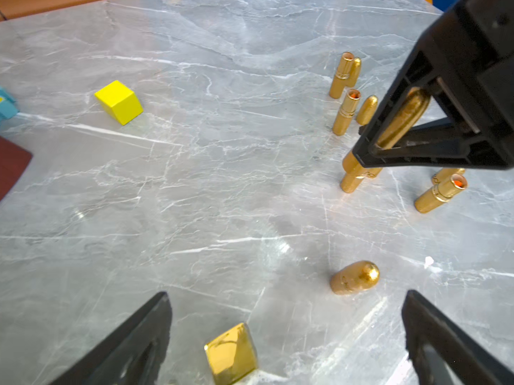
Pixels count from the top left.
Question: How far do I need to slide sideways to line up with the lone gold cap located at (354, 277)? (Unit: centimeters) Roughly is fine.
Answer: right by 5 cm

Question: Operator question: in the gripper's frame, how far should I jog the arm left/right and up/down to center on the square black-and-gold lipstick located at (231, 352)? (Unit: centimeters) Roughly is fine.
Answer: left by 3 cm, down by 5 cm

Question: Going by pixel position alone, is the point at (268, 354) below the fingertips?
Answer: yes

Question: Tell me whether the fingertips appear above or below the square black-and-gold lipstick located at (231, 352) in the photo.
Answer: above

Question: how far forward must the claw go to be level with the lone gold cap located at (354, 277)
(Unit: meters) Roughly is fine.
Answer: 0.06 m

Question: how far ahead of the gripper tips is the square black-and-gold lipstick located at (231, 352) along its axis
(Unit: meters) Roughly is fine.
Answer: 0.01 m

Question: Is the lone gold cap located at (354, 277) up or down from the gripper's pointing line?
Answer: down

